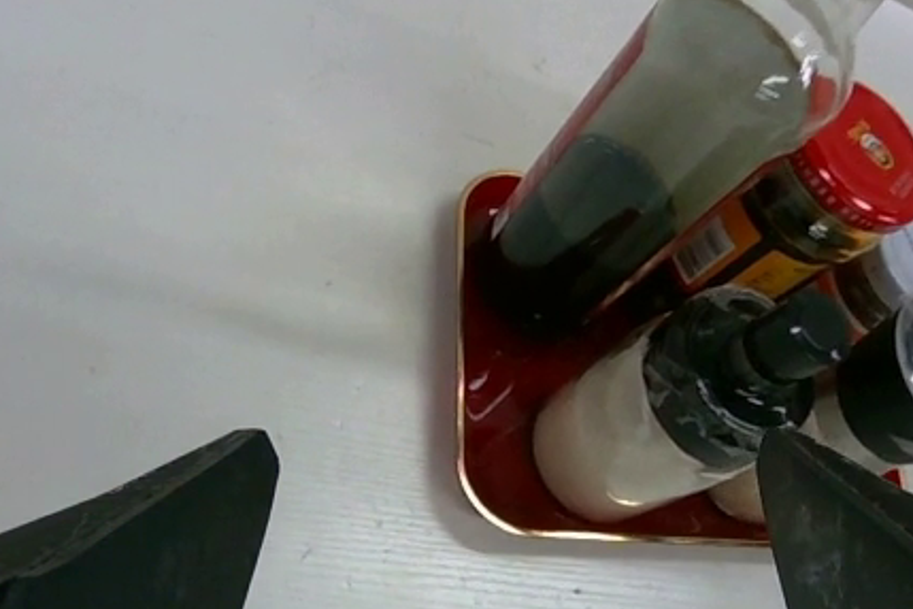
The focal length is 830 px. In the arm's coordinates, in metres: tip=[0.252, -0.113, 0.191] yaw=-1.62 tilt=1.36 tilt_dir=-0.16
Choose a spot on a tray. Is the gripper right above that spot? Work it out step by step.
Tray: pixel (509, 371)
Where the gripper would land: (301, 604)
Error right in the picture ≈ 0.075 m
Error up in the picture ≈ 0.103 m
Picture right, in the arm's axes = (cos(yaw), sin(yaw)) = (cos(-1.62), sin(-1.62)) = (-0.049, -0.999)
Picture up, in the arm's axes = (-sin(yaw), cos(yaw)) = (0.999, -0.049)
Move = error right × picture right + error up × picture up = 0.075 × (-0.049, -0.999) + 0.103 × (0.999, -0.049) = (0.099, -0.080) m
New position = tip + move = (0.252, -0.113) + (0.099, -0.080) = (0.351, -0.193) m
Distance to move = √(0.099² + (-0.080)²) = 0.127 m
Lined up (within 0.02 m)? 0.127 ≥ 0.02, so no
